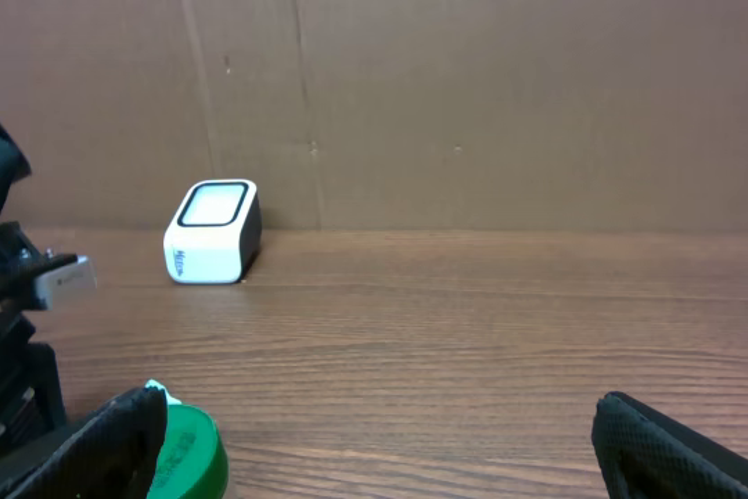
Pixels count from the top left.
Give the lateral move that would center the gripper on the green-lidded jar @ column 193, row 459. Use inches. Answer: left by 3.4 inches
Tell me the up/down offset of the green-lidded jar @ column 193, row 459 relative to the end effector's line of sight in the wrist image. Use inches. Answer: down by 4.1 inches
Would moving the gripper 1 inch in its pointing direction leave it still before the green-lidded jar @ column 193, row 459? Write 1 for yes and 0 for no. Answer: 1
